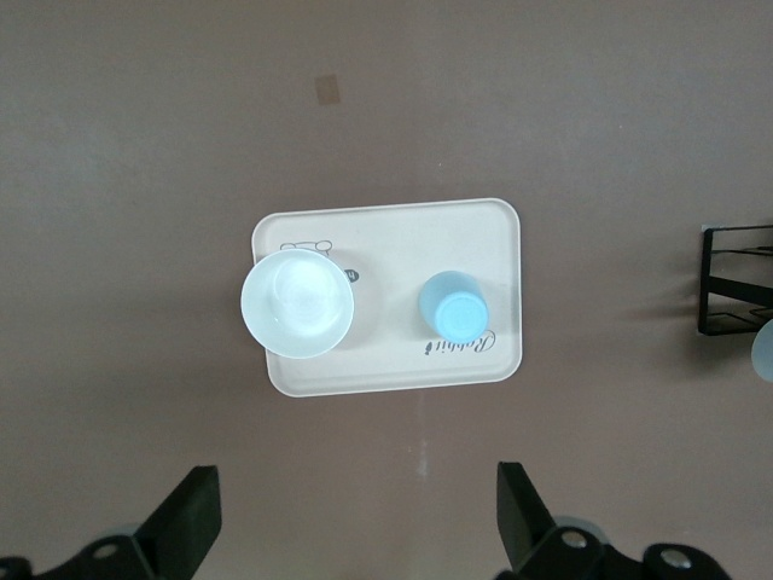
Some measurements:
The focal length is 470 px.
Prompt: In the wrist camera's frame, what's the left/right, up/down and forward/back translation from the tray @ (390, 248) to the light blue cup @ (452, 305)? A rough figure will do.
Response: Right 61 mm; down 64 mm; back 80 mm

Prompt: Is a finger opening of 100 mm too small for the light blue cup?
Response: No

